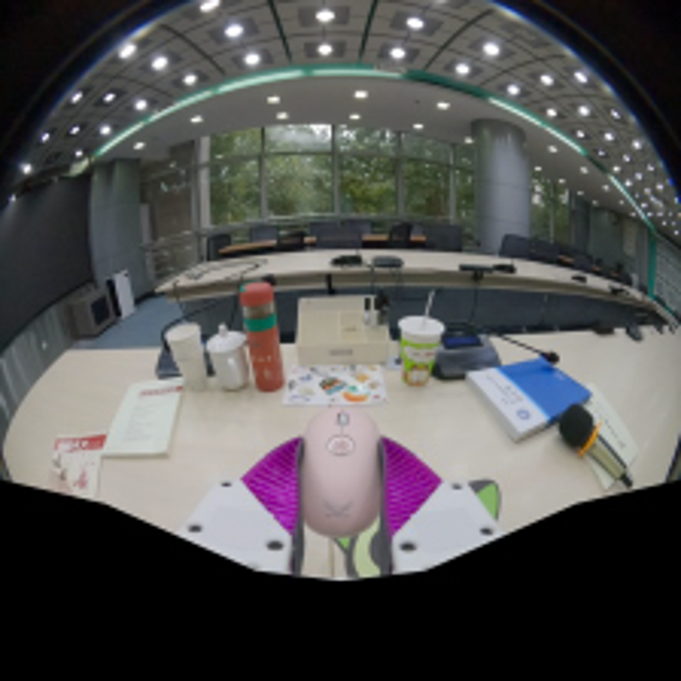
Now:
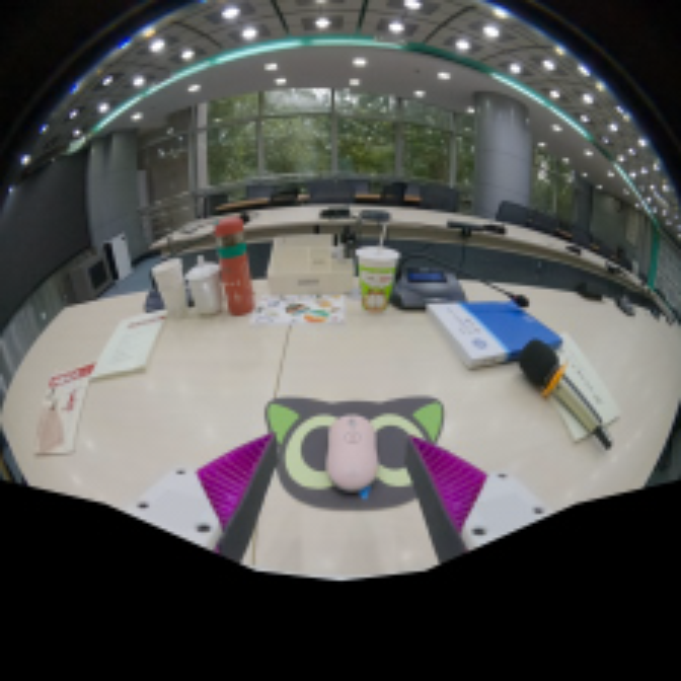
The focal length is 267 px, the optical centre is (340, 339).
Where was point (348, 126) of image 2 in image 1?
[347, 163]
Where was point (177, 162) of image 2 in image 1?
[180, 198]
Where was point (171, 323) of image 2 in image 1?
[191, 396]
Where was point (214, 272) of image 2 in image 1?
[239, 344]
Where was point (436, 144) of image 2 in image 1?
[432, 177]
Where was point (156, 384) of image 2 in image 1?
[186, 476]
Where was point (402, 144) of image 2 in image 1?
[401, 180]
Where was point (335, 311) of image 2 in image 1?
[375, 387]
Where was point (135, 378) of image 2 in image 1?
[158, 464]
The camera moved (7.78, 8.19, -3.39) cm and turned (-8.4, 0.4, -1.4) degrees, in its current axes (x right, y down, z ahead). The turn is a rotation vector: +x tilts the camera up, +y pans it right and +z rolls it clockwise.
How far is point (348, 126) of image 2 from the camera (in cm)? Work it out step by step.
In image 1: (347, 163)
Lens distortion: too large to triangulate
Depth: about 384.1 cm
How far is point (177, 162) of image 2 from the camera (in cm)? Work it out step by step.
In image 1: (180, 198)
Lens distortion: too large to triangulate
Depth: about 352.5 cm
